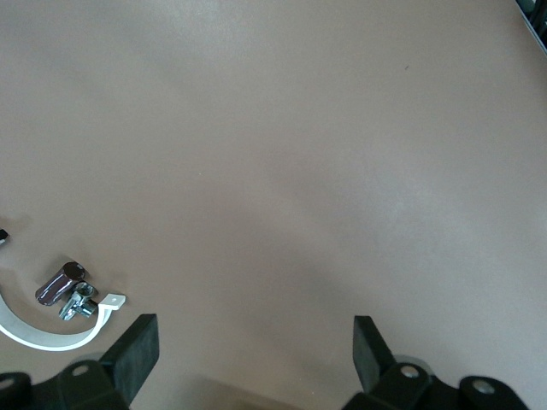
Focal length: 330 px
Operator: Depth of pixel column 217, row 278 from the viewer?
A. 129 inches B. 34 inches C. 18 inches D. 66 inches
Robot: C
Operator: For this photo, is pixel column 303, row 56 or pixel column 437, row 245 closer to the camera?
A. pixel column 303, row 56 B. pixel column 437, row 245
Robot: A
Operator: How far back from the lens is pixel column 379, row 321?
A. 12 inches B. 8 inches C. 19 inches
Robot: C
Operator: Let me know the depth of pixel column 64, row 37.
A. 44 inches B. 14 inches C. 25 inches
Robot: B
